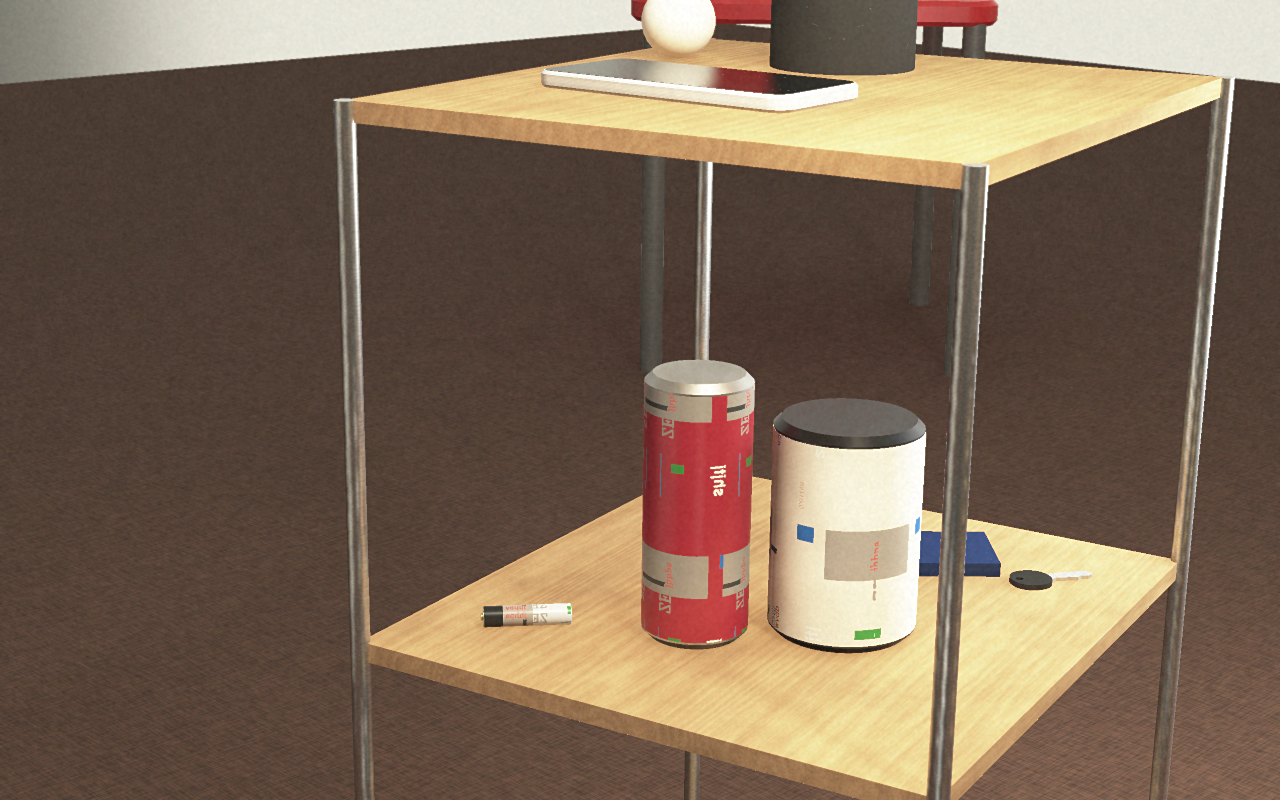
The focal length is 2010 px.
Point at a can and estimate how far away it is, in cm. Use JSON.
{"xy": [697, 502], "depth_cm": 95.5}
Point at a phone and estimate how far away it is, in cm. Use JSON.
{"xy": [701, 85], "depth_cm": 91.1}
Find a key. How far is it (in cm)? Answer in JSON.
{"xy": [1043, 579], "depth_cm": 106.8}
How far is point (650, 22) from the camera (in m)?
1.068
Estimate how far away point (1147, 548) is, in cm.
191.9
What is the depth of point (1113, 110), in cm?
90.8
